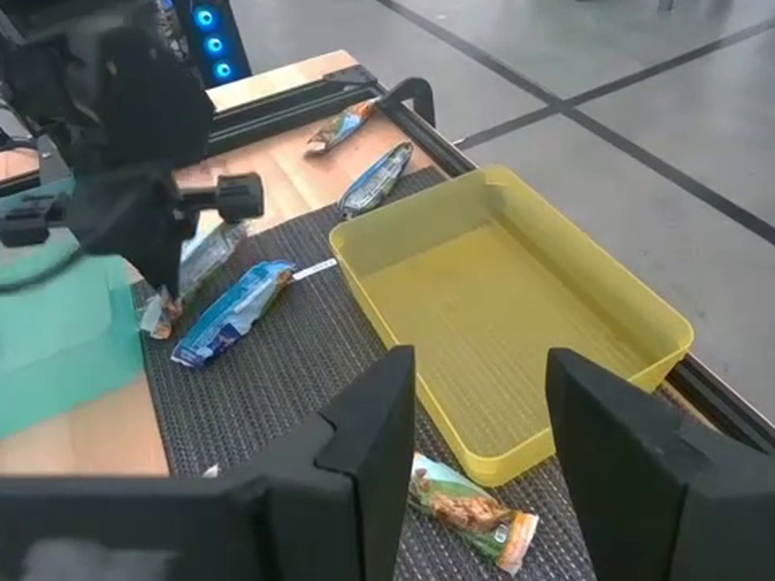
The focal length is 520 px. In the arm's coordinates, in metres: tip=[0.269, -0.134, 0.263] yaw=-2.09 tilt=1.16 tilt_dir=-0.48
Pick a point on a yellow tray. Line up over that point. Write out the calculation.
Yellow tray: pixel (485, 283)
Spot straight below the gripper: below the image
Offset right in the image ~ 0.018 m
Offset up in the image ~ 0.289 m
Image right, in the arm's axes = (cos(yaw), sin(yaw)) = (cos(-2.09), sin(-2.09)) = (-0.496, -0.868)
Image up, in the arm's axes = (-sin(yaw), cos(yaw)) = (0.868, -0.496)
Move = offset right * image right + offset up * image up = 0.018 * (-0.496, -0.868) + 0.289 * (0.868, -0.496) = (0.242, -0.159) m
Goal = tip + move = (0.269, -0.134) + (0.242, -0.159) = (0.511, -0.293) m
Length of the move = sqrt(0.242**2 + (-0.159)**2) = 0.290 m
Lined up before moving (within 0.02 m)? 0.290 >= 0.02, so no
